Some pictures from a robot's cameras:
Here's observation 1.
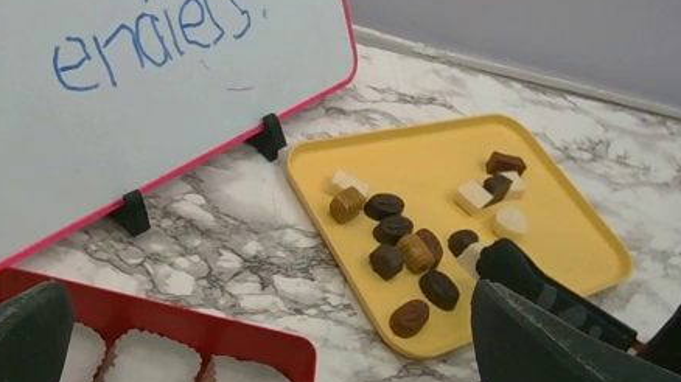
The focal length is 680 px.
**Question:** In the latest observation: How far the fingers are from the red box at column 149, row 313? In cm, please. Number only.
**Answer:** 28.0

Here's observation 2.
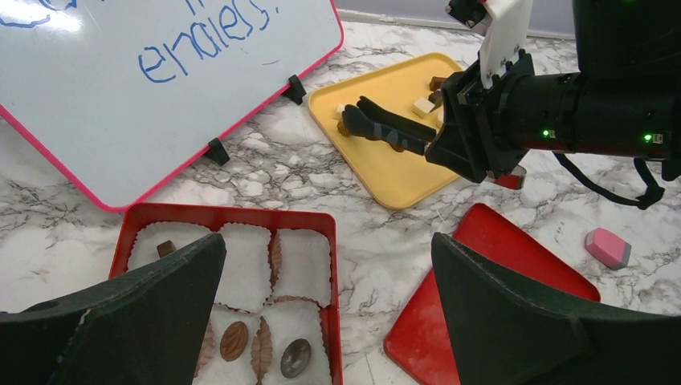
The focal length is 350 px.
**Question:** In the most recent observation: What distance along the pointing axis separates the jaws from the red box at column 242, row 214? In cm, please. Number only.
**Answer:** 13.5

